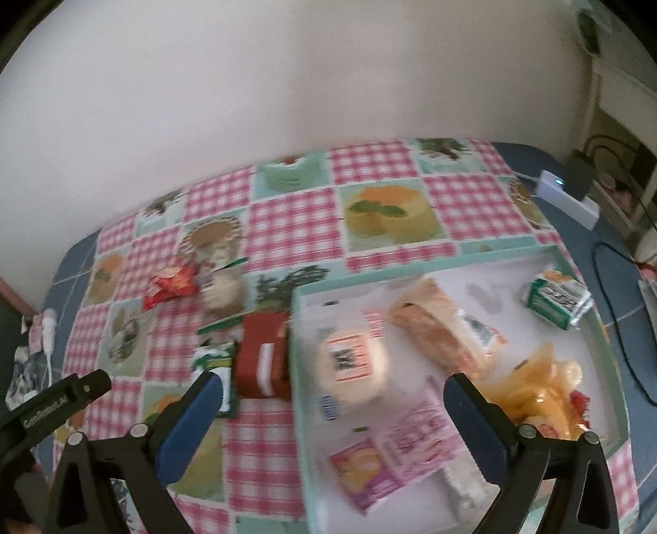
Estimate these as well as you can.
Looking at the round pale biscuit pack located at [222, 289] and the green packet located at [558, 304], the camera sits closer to the green packet.
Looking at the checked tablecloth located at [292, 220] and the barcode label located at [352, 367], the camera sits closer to the barcode label.
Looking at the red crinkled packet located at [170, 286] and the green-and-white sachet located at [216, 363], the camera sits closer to the green-and-white sachet.
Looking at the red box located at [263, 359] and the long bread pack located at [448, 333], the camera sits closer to the long bread pack.
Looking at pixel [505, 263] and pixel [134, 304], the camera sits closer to pixel [505, 263].
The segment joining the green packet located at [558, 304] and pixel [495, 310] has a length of 6.5 centimeters.
